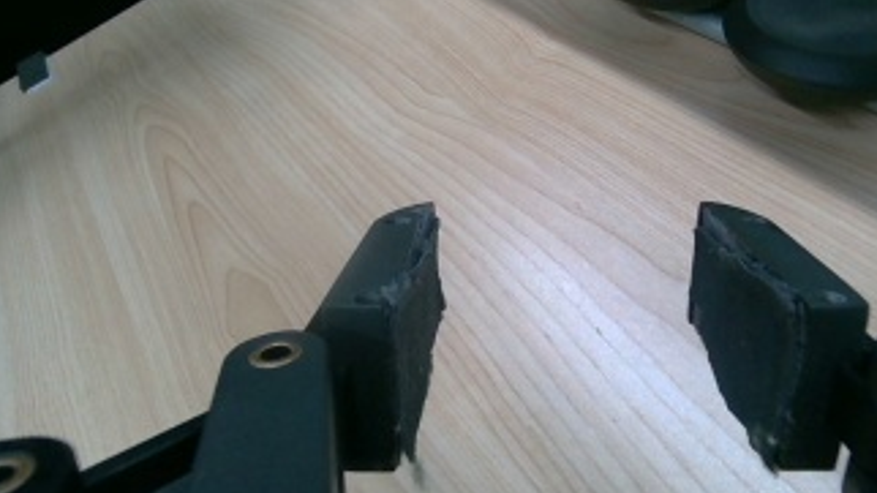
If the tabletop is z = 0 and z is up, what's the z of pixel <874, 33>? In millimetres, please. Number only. 36
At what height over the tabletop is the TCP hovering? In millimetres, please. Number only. 96
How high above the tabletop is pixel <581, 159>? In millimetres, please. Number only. 0
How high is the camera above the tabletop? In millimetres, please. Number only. 189
